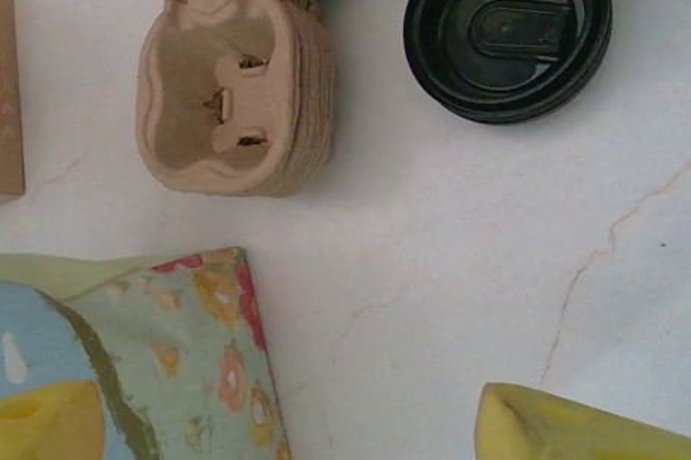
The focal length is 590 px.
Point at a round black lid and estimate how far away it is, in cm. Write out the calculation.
Location: (511, 9)
Edges: (405, 21), (611, 21)
Size in pixels = 611 − 405 = 206 px
Actual size ≈ 9.0 cm
Depth = focal length × actual size / size in pixels = 590 × 9.0 / 206 = 25.8 cm
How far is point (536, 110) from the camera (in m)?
0.264
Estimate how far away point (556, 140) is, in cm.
28.7
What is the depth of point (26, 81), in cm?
54.0
